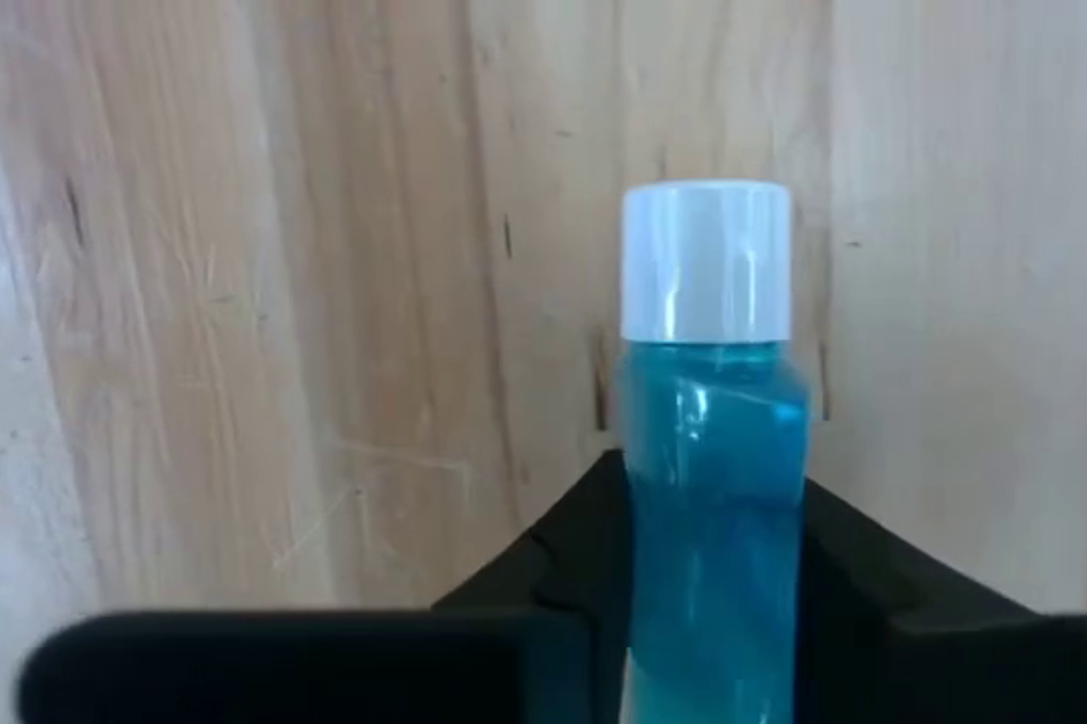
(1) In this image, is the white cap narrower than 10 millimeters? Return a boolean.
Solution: false
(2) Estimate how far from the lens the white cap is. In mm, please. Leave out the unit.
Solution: 88
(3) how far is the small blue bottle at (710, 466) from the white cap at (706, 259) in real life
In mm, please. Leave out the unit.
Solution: 27
